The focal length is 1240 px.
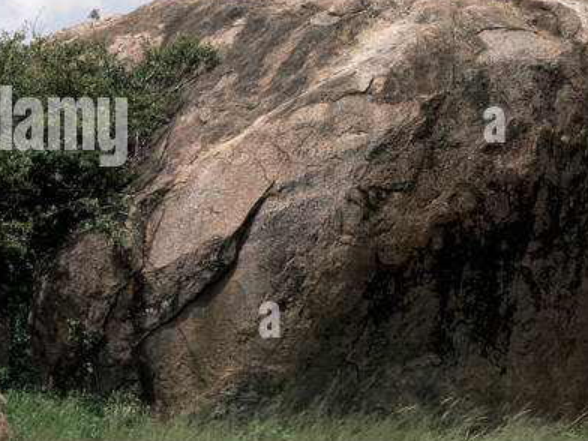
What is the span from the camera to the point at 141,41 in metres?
14.5

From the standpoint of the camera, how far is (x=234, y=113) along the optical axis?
42.0 feet

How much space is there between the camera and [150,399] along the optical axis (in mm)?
12118

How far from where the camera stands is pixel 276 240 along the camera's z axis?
1155 cm

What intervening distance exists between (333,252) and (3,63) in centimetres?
476

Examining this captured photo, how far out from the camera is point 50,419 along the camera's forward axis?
37.4 feet

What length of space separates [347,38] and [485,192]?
85.5 inches

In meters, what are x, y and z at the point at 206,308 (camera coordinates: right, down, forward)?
(-0.83, 0.83, 11.74)

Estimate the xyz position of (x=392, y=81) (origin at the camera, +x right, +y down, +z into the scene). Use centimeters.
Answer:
(91, -133, 1219)

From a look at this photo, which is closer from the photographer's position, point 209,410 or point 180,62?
point 209,410

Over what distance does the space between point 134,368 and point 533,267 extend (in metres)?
4.00

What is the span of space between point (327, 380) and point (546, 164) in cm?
298

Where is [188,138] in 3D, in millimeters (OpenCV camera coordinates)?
(-1085, -844, 12813)

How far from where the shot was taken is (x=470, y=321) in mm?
12524

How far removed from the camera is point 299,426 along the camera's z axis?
11482 millimetres

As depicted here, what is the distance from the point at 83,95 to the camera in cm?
1347

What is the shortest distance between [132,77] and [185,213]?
255 cm

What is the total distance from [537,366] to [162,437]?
4202 mm

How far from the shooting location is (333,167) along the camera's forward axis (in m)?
11.8
